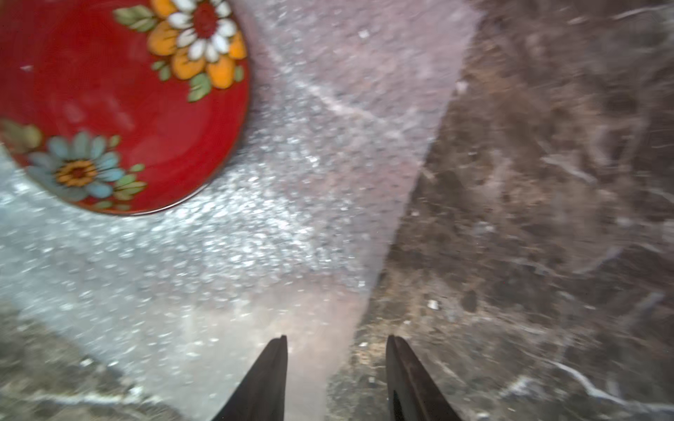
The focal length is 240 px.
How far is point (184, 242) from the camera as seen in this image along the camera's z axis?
0.554 ft

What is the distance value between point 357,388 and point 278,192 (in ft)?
0.494

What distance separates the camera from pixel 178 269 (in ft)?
0.555

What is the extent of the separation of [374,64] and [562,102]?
15.0 centimetres

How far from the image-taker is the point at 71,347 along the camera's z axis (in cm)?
16.7

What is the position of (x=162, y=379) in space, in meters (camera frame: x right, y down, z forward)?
(-0.124, 0.110, 0.171)

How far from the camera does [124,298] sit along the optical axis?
6.59 inches

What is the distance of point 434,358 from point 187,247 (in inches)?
7.95

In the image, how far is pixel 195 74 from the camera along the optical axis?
0.159m

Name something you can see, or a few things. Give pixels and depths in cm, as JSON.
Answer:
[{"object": "plate", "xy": [109, 101], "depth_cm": 15.7}]

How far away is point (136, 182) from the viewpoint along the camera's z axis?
15.5 centimetres

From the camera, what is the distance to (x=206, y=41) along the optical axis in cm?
15.8

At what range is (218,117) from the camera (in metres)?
0.158

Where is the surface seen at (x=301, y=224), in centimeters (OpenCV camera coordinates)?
(-2.4, 0.6, 17.4)

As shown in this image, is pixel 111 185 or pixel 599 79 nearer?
pixel 111 185

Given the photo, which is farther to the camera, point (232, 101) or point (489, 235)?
point (489, 235)

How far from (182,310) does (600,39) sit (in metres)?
0.370
